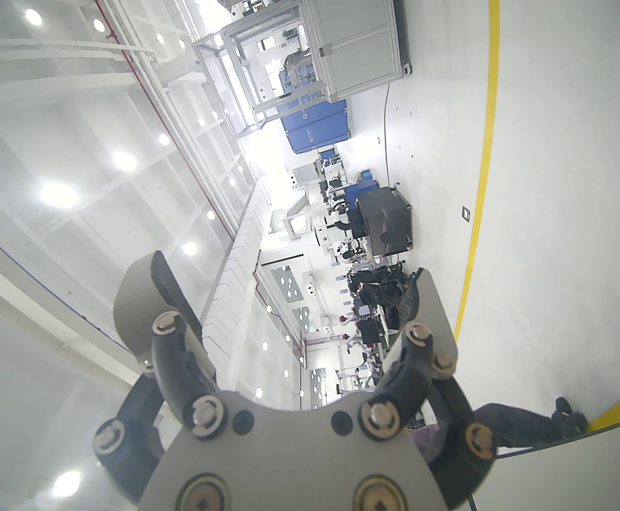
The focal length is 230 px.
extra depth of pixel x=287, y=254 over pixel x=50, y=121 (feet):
12.2
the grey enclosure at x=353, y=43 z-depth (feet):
5.8
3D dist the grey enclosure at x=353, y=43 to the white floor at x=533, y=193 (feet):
5.8
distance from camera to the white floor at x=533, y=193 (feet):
3.1
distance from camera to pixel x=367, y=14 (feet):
5.4
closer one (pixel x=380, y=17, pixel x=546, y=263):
pixel x=546, y=263
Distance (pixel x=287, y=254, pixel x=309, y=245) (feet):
2.3
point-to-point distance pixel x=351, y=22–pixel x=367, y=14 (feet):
0.4
